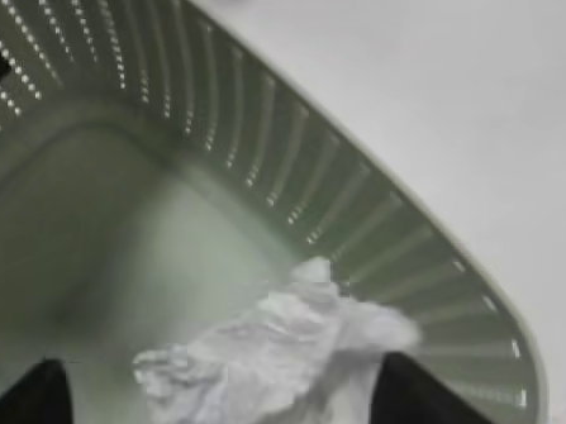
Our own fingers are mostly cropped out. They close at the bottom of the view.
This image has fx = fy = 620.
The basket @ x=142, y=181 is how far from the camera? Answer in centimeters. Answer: Around 27.3 centimetres
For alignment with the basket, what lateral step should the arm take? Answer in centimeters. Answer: Left: 3.3 centimetres
